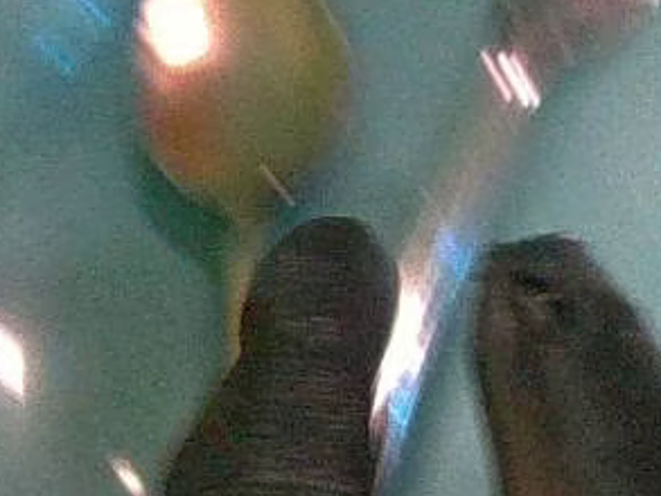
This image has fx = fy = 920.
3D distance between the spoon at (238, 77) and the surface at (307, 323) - 0.076m
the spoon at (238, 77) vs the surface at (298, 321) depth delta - 0.066m
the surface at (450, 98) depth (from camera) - 0.145m
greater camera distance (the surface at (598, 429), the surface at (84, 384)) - the surface at (84, 384)
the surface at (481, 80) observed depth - 0.144m
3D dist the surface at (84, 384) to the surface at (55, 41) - 0.061m
